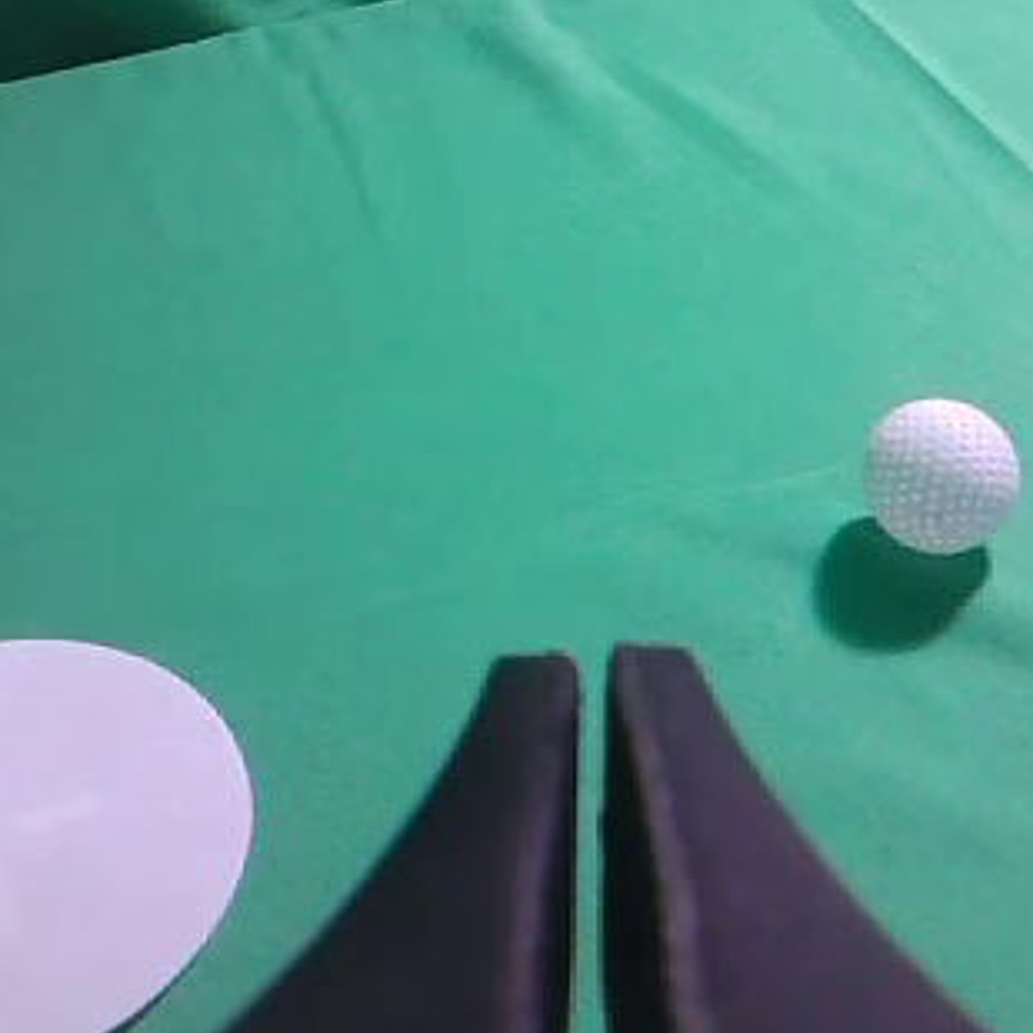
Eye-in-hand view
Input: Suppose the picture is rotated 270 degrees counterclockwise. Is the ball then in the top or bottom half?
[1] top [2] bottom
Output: 2
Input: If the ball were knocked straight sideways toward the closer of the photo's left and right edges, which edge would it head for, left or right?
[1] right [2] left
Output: 1
